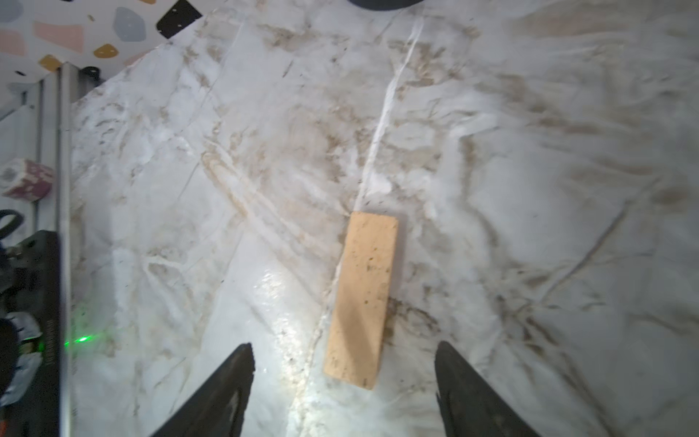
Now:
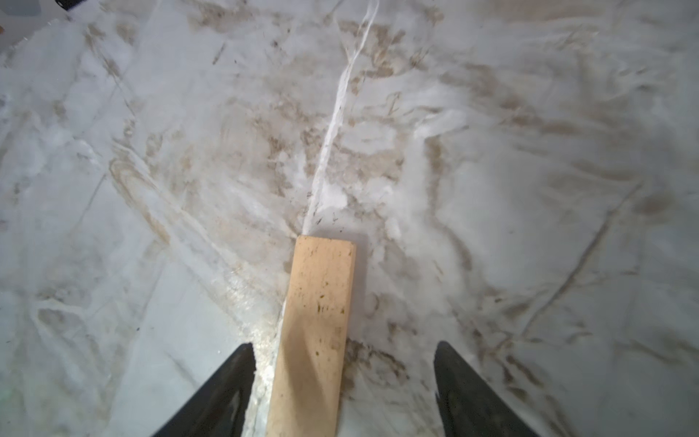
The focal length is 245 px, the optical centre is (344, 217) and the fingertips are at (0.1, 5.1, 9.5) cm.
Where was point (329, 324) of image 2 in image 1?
[376, 280]
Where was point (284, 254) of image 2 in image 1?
[338, 228]
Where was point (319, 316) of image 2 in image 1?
[368, 274]
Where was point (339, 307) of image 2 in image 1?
[385, 267]
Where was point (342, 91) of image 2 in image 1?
[389, 98]
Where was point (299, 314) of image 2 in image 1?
[352, 272]
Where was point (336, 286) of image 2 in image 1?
[383, 251]
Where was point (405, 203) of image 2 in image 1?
[440, 190]
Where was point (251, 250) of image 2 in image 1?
[311, 224]
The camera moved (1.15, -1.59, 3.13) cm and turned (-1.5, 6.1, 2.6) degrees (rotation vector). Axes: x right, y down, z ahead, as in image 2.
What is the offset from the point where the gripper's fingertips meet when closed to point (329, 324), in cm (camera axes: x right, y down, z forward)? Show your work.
Same point in image 1: (376, 280)
Lens distortion: small
Without the rotation = (376, 280) rotated by (1.5, -6.1, -2.6) degrees = (352, 272)
Shift in y = 272 − 324 = -52 px
Pixels from centre = 272 − 217 = 55 px
Depth = (focal length × move down − pixels from centre × move ahead) / shift = (245 × (-1.59) − 55 × 3.13) / (-52) = (-389.55 − 172.15) / (-52) = -561.7 / (-52) = 10.8 cm
Right of the camera ≈ -0.7 cm
Down from the camera ≈ 4.4 cm
From the fingertips = (right, down, depth) − fingertips = (-0.7, 4.4, 10.8) − (0.1, 5.1, 9.5) = (-0.8, -0.7, 1.3) cm
Between the fingers? maybe
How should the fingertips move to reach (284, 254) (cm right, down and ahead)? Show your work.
Same point in image 1: (338, 228)
Lens distortion: small
Without the rotation = (338, 228) rotated by (1.5, -6.1, -2.6) degrees = (312, 222)
Shift in y = 222 − 254 = -32 px
Pixels from centre = 222 − 217 = 5 px
Depth = (focal length × move down − pixels from centre × move ahead) / shift = (245 × (-1.59) − 5 × 3.13) / (-32) = (-389.55 − 15.65) / (-32) = -405.2 / (-32) = 12.7 cm
Right of the camera = (x − centre x) × depth / focal length = (284 − 344) × 12.7 / 245 = -3.1 cm
Down from the camera = (y − centre y) × depth / focal length = (254 − 217) × 12.7 / 245 = 1.9 cm
From the fingertips = (right, down, depth) − fingertips = (-3.1, 1.9, 12.7) − (0.1, 5.1, 9.5) = (-3.2, -3.2, 3.2) cm
Between the fingers? no
